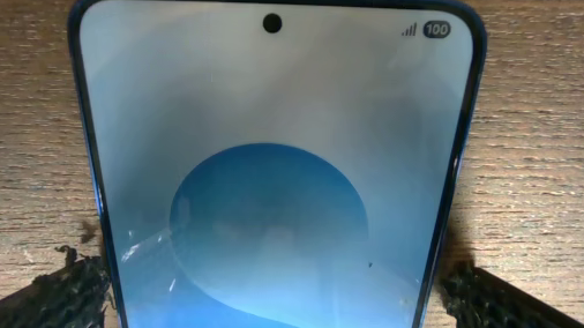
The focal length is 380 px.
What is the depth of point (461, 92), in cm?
7.2
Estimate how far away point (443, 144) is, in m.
0.076
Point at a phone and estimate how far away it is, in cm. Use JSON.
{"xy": [277, 103], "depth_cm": 7.2}
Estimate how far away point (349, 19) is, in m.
0.067
